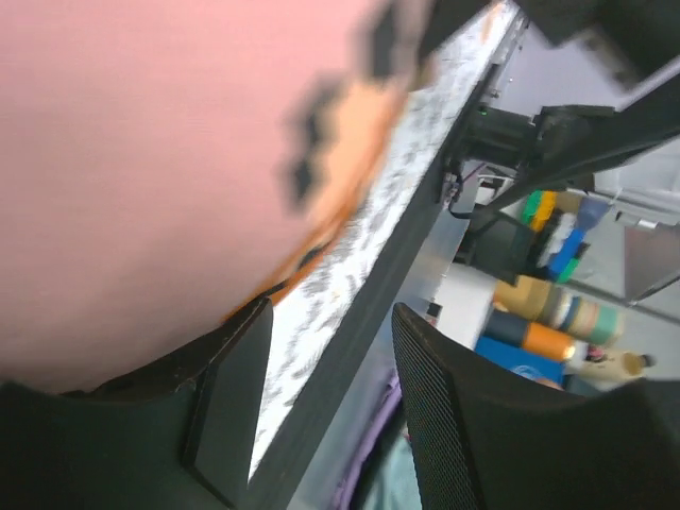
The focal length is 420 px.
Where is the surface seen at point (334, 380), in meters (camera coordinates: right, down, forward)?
(0.002, 0.101, 0.347)

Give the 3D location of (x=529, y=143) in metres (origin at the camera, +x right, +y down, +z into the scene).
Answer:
(0.218, -0.127, 0.456)

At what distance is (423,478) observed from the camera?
94mm

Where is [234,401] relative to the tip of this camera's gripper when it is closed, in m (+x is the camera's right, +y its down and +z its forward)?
(-0.022, 0.015, -0.052)

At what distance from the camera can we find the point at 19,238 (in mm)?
76

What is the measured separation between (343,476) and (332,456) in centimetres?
19.6

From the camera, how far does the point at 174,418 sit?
0.06m

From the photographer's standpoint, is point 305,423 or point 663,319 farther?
point 663,319

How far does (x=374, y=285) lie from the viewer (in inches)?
13.98

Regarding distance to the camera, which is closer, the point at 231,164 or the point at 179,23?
the point at 179,23

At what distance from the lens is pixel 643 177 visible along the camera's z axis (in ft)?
1.29

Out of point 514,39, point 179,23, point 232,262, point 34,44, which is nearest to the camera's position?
point 34,44

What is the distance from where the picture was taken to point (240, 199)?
0.13 meters

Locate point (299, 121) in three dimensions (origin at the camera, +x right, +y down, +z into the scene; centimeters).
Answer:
(-1.1, -4.7, 14.4)

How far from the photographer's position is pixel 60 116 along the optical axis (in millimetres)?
75

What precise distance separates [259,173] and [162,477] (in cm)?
9.4

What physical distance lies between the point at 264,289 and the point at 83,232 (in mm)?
88

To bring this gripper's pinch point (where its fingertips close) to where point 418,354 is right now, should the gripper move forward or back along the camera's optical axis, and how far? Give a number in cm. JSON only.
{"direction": "back", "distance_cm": 4.9}

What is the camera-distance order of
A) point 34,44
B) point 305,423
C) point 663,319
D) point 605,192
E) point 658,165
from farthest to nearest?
1. point 663,319
2. point 605,192
3. point 658,165
4. point 305,423
5. point 34,44

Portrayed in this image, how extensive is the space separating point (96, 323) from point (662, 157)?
46.0 cm

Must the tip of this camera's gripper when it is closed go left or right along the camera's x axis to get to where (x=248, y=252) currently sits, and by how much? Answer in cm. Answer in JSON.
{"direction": "left", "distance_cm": 2.8}

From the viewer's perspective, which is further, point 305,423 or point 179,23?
point 305,423

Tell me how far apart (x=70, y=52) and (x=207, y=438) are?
74 millimetres

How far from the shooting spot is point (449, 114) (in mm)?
384

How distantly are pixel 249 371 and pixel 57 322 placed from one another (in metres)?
0.05

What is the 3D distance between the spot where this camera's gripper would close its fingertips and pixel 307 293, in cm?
7.1

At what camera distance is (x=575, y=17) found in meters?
0.18
